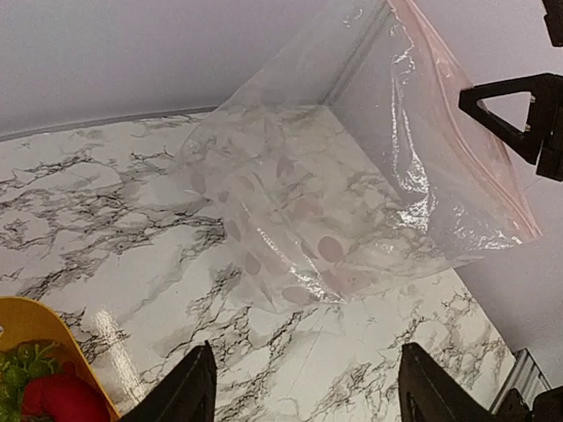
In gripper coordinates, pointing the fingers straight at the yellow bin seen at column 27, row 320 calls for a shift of 230 millimeters to the left and 103 millimeters down.
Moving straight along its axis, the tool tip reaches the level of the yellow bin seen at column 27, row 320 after 78 millimeters.
